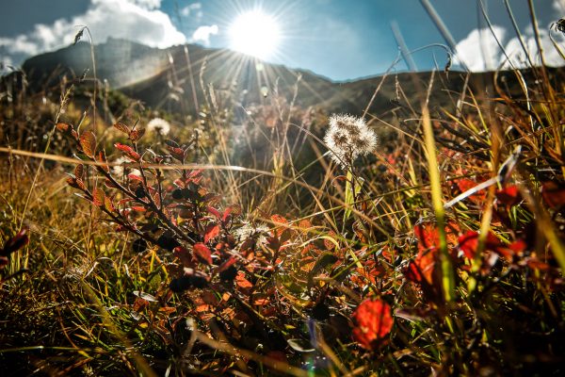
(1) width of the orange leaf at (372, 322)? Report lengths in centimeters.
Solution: 1.9 centimeters
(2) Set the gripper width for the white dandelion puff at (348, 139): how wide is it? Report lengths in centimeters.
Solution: 3.2 centimeters
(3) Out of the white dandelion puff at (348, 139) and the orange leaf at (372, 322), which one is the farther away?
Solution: The white dandelion puff
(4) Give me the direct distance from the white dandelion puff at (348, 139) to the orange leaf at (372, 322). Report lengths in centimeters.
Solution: 13.1 centimeters
